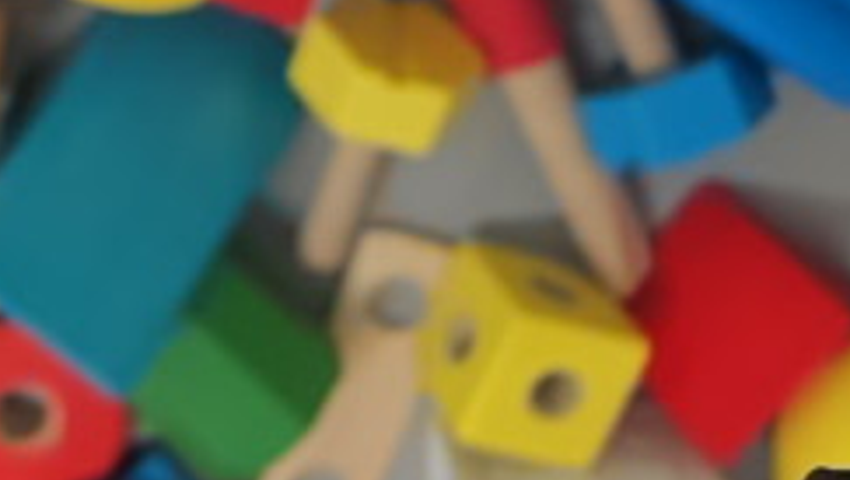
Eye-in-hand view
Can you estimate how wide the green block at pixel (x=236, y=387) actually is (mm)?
32 mm
